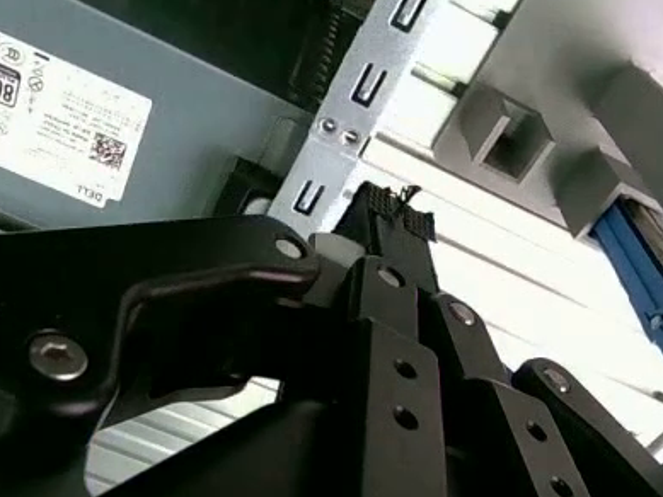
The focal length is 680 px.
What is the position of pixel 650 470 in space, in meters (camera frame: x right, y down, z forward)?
(0.049, 0.034, 0.101)

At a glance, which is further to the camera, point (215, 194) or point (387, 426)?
point (215, 194)

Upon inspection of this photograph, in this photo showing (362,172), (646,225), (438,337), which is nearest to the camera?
(438,337)

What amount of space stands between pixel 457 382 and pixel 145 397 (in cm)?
4.8

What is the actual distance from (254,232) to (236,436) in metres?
0.042

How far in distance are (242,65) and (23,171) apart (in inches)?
3.08

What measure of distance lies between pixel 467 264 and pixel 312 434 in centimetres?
33.6

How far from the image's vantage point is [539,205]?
0.381m

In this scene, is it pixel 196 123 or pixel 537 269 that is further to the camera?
pixel 537 269

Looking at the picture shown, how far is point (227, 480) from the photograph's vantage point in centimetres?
7.2

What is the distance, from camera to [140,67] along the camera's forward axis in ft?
0.647

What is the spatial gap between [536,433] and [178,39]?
154 mm

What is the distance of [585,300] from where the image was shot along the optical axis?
418mm

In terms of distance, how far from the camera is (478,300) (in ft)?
1.386

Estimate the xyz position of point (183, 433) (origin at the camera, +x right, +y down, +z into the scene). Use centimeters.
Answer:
(-11.0, 13.7, 49.5)

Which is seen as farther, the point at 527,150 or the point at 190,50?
the point at 527,150

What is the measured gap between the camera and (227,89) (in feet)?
0.652

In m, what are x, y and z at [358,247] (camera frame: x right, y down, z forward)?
(0.006, 0.000, 0.140)

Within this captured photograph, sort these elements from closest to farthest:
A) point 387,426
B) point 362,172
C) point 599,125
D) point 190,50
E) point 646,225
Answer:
point 387,426, point 190,50, point 646,225, point 599,125, point 362,172

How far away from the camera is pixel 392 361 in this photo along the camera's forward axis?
0.307ft

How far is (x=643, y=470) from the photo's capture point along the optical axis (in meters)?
0.100

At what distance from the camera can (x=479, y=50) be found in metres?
0.342

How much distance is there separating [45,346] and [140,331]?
0.78 inches
